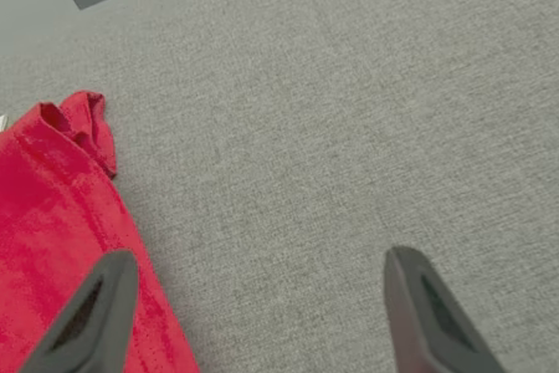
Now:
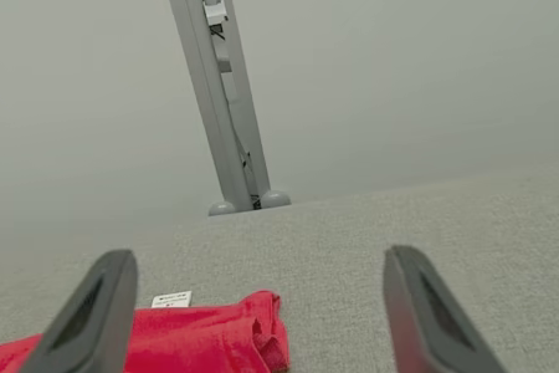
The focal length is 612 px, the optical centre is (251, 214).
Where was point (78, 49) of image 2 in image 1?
out of view
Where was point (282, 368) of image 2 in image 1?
[111, 173]
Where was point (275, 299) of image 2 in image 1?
[95, 98]
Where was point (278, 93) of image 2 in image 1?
out of view
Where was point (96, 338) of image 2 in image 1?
on the gripper
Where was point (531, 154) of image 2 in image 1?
out of view
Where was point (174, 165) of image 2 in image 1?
out of view
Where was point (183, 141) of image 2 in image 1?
out of view
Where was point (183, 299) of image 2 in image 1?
out of view
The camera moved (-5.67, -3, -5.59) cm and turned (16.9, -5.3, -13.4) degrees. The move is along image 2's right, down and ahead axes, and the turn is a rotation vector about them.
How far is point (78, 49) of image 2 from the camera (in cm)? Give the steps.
Match in image 1: out of view, so can't triangulate
Depth ~ 71.8 cm
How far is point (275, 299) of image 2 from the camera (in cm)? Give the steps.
Match in image 1: (95, 98)
Lens distortion: small
Corrected for the turn = (95, 98) rotated by (-16.9, 5.3, 13.4) degrees = (165, 254)
Parallax in x = 165 - 275 = -110 px
Pixels from centre = 165 - 251 = -86 px
Depth = (focal length * move right - pixels from centre * move ahead) / parallax = (612 * (-5.67) - (-86) * (-5.59)) / (-110) = (-3470.04 - 480.74) / (-110) = -3950.78 / (-110) = 35.9 cm
